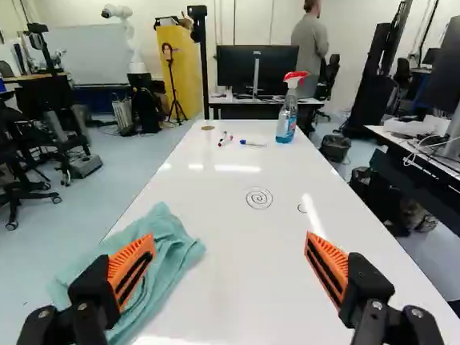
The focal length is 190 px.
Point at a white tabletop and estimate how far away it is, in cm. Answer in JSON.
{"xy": [236, 315], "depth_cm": 25.8}
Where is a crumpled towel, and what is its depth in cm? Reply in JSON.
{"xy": [171, 244], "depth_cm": 32.8}
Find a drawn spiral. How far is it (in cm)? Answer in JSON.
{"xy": [258, 198], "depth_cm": 50.2}
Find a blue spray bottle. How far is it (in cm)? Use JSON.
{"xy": [286, 115], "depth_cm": 79.2}
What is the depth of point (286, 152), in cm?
76.7
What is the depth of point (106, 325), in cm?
11.5
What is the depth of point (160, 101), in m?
3.64
